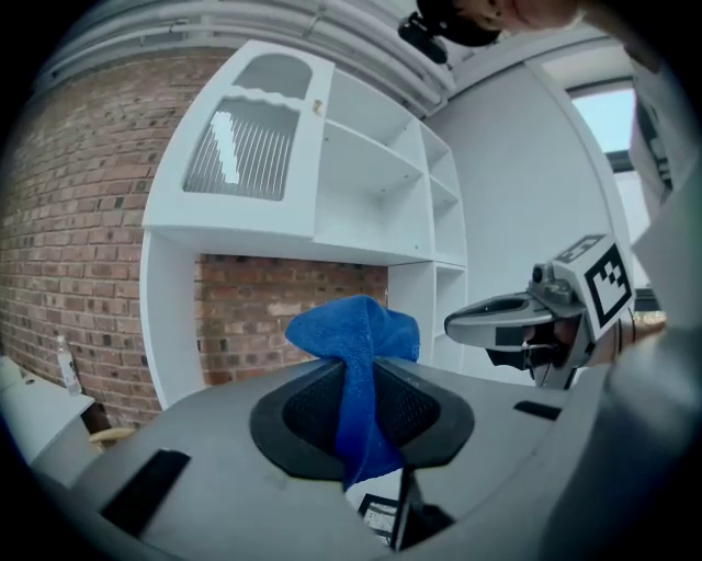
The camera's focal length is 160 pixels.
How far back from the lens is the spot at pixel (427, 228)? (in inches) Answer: 20.5 inches
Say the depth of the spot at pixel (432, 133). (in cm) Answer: 57.8 centimetres
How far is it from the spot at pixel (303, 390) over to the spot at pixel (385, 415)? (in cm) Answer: 5.7 centimetres
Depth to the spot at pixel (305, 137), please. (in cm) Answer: 27.0 centimetres
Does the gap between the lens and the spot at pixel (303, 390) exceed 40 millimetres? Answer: yes
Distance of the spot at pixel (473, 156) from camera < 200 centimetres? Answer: yes
